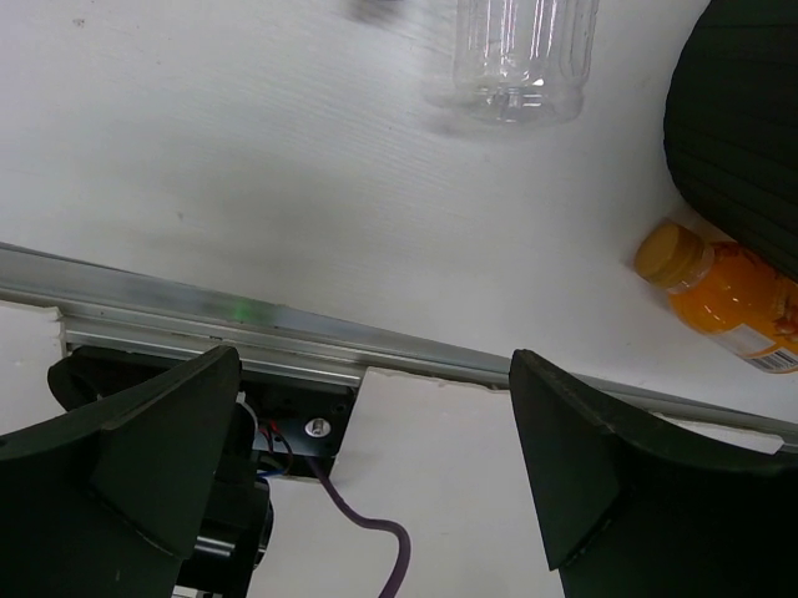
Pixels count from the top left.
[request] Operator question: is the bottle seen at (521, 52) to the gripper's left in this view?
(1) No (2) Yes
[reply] 1
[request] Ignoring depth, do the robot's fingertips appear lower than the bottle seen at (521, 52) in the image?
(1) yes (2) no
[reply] 1
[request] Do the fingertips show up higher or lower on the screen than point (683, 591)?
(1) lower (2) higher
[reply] 2
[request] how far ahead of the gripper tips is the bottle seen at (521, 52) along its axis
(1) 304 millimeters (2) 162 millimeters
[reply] 2
